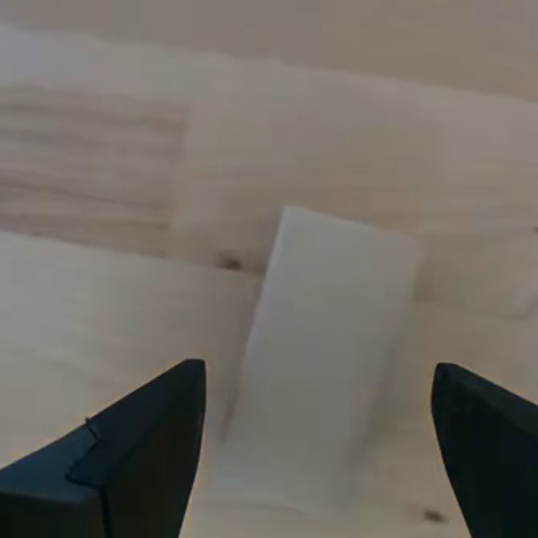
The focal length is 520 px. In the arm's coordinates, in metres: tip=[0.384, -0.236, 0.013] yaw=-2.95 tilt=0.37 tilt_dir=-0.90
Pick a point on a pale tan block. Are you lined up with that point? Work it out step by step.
Pale tan block: pixel (316, 363)
Spot straight below the gripper: (329, 370)
Gap right in the picture ≈ -0.004 m
Gap up in the picture ≈ 0.002 m
Picture right, in the arm's axes = (cos(yaw), sin(yaw)) = (cos(-2.95), sin(-2.95)) = (-0.982, -0.190)
Picture up, in the arm's axes = (-sin(yaw), cos(yaw)) = (0.190, -0.982)
Move = gap right * picture right + gap up * picture up = -0.004 * (-0.982, -0.190) + 0.002 * (0.190, -0.982) = (0.004, -0.001) m
Goal = tip + move = (0.384, -0.236) + (0.004, -0.001) = (0.388, -0.237) m
Length of the move = sqrt(0.004^2 + (-0.001)^2) = 0.004 m
Lined up (within 0.02 m)? 0.004 < 0.02, so yes
